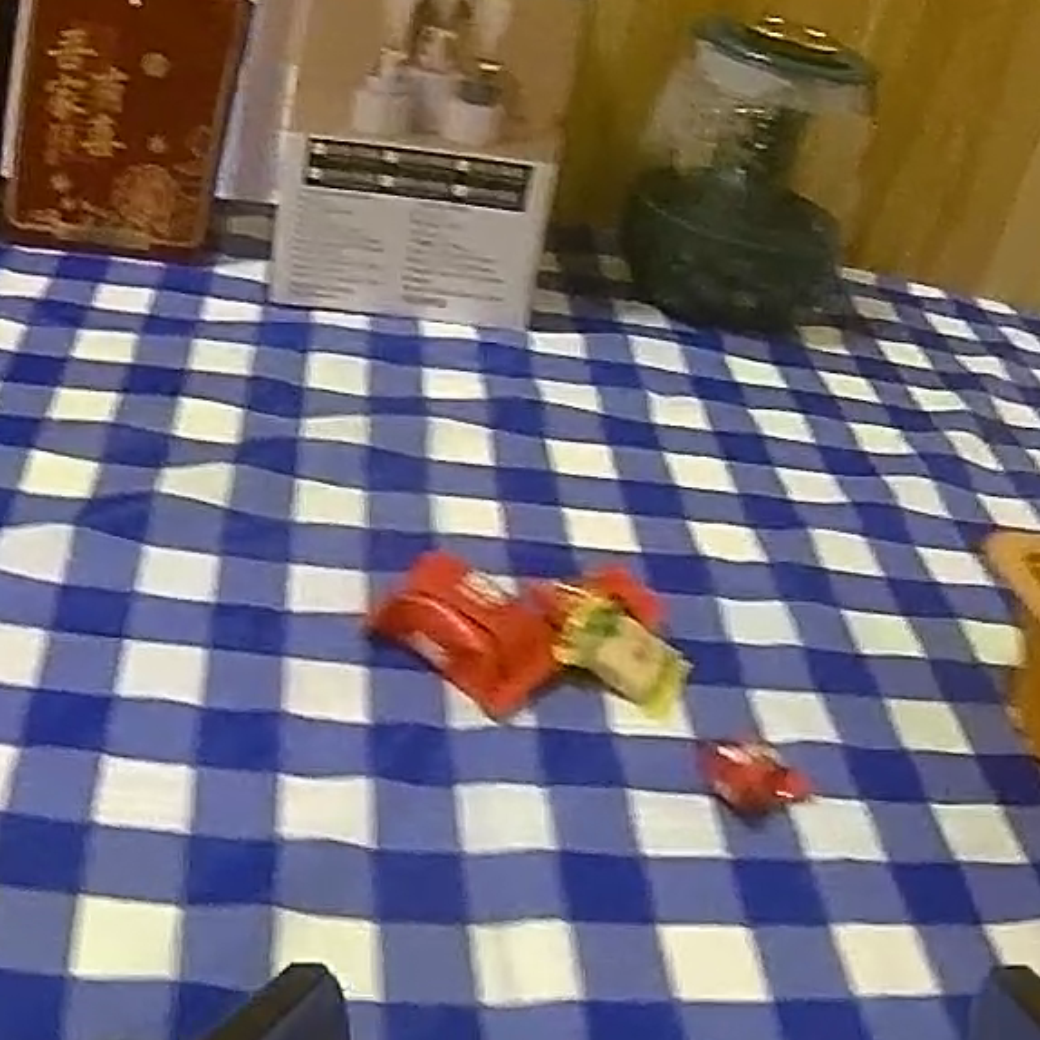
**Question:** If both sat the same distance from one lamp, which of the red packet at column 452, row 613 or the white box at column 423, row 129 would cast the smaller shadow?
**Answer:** the red packet

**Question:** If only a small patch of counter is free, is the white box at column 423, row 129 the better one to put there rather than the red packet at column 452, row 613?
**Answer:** no

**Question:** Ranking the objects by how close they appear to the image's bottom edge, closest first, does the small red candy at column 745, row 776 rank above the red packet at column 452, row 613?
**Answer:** yes

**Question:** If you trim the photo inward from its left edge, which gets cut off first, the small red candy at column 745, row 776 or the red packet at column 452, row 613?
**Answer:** the red packet

